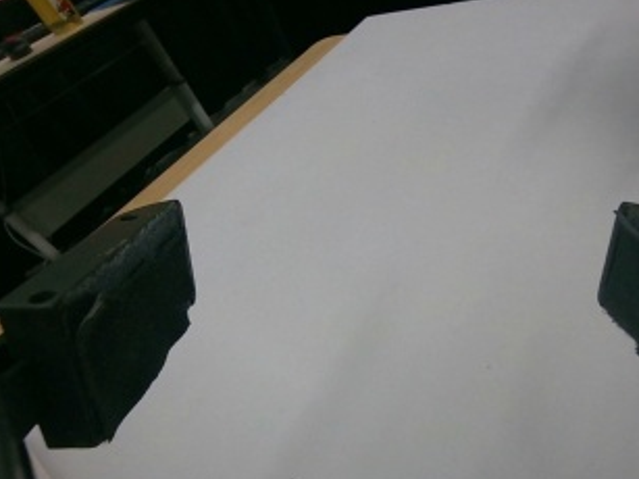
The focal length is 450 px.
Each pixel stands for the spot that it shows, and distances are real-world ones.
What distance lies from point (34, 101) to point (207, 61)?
0.926m

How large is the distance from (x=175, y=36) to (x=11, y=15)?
82.1 centimetres

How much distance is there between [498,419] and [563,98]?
251mm

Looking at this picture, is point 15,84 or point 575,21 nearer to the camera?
point 575,21

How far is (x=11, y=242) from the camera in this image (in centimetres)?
153.6

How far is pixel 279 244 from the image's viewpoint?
1.073 ft

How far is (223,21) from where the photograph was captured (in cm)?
234.4

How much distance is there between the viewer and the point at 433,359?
0.696ft

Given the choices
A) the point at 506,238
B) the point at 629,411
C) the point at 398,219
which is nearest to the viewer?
the point at 629,411

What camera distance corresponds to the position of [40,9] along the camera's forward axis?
1188mm

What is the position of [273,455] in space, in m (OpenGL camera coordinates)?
(-0.021, -0.100, -0.211)

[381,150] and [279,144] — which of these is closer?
[381,150]

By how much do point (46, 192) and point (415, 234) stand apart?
1625 mm

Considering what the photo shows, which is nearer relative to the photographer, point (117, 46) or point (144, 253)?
point (144, 253)

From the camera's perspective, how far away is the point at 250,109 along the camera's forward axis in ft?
1.942

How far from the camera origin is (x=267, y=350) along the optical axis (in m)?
0.259

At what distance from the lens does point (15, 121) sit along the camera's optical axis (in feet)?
5.129

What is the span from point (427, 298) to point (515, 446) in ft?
0.286

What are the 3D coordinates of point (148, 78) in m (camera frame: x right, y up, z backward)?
(-0.669, 0.640, -1.859)

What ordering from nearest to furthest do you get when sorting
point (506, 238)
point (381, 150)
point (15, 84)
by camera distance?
point (506, 238) → point (381, 150) → point (15, 84)

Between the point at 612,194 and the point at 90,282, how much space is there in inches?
10.29

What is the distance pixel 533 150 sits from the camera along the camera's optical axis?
11.43 inches

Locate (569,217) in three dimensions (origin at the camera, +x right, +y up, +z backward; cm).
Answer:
(13.9, 1.2, -23.9)
